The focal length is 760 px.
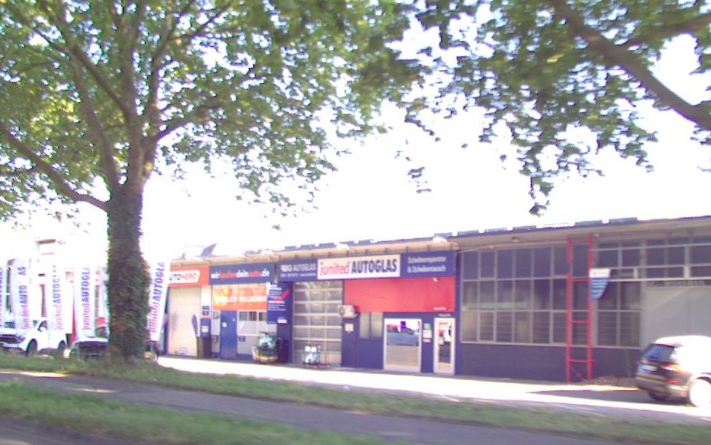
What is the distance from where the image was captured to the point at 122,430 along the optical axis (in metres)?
10.5

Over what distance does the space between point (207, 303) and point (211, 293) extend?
2.88 feet

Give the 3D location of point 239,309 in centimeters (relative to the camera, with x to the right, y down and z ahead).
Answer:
(-585, 435, 3895)

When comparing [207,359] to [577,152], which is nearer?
[577,152]

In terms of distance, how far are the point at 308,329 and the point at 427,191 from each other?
26.1m

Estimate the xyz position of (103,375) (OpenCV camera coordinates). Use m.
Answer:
(-6.81, 4.02, 20.67)

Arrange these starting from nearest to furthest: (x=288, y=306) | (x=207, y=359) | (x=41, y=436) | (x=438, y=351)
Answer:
(x=41, y=436)
(x=438, y=351)
(x=288, y=306)
(x=207, y=359)

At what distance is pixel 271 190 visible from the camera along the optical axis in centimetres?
2239

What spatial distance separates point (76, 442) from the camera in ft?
32.5

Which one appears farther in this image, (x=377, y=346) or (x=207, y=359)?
(x=207, y=359)

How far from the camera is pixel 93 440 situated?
976 cm

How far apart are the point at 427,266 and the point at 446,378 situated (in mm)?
5327

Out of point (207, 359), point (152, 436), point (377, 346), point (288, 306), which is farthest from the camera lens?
point (207, 359)

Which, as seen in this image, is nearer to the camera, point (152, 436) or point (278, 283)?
point (152, 436)

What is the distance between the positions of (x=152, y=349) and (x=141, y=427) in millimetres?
9224

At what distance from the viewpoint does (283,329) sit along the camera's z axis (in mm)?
36071

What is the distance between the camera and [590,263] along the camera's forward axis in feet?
83.3

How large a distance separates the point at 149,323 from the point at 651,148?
39.9 feet

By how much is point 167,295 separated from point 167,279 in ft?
1.38

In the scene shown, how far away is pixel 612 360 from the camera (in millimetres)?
24715

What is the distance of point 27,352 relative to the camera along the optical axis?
1115 inches

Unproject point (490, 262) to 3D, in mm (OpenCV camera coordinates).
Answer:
(5251, 1503, 29235)

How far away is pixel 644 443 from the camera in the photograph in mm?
8929
